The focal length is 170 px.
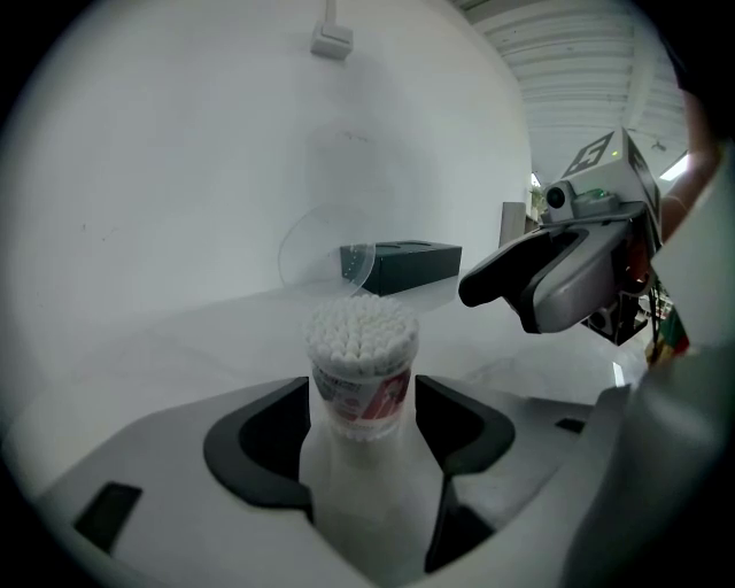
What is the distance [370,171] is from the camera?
34.4 cm

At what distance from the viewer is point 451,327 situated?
198mm

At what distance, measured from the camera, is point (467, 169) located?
519mm

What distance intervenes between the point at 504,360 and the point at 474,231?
687mm

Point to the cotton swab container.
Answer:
(358, 368)

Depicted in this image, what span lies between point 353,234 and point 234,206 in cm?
23.9

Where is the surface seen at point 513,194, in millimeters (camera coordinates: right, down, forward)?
(943, -641, 830)

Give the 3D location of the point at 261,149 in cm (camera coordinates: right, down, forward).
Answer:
(-18.7, -25.3, 22.3)

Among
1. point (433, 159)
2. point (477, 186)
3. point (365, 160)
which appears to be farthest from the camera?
point (477, 186)

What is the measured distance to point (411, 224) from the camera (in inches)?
17.87

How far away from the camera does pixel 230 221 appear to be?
23.9cm

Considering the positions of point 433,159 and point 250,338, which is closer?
point 250,338

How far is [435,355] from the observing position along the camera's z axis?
15.7cm

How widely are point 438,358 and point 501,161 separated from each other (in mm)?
1119

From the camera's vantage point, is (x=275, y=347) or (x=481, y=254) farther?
(x=481, y=254)

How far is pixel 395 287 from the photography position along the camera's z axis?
0.947 feet

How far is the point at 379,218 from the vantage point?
0.395 meters

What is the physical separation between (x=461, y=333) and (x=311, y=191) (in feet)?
1.135
